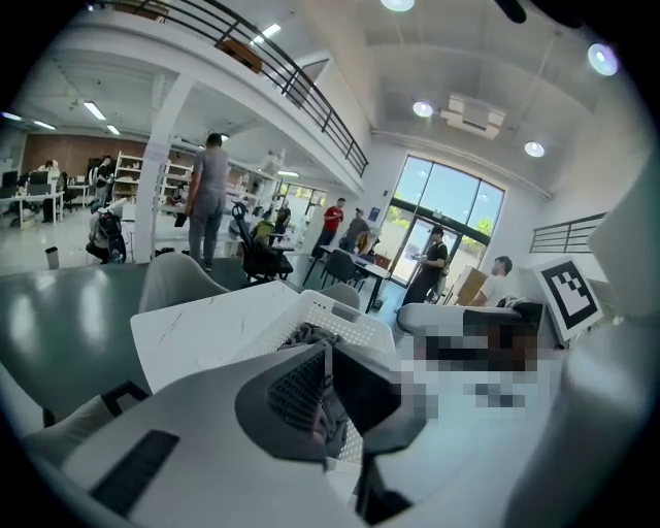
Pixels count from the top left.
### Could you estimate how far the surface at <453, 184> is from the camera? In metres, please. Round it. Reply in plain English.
The surface at <453, 184> appears at a camera distance of 4.0 m.

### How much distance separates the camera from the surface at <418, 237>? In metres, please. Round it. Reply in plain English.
The surface at <418, 237> sits 4.8 m from the camera.

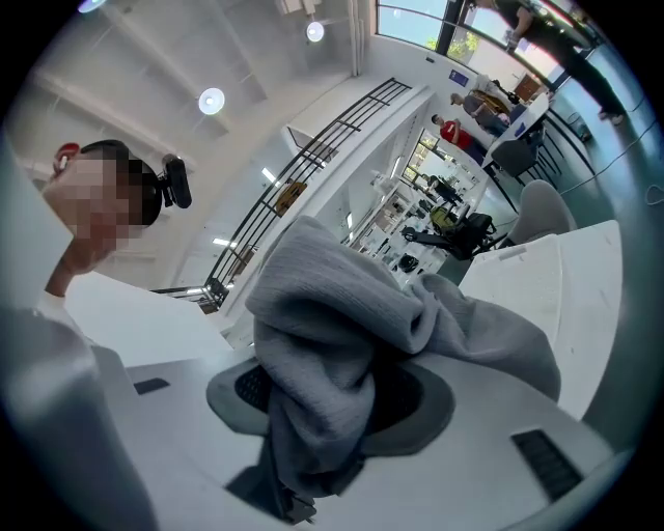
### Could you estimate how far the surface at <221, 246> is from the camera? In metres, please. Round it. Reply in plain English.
The surface at <221, 246> appears at a camera distance of 5.7 m.

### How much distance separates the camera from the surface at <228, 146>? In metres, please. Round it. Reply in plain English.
The surface at <228, 146> sits 3.5 m from the camera.

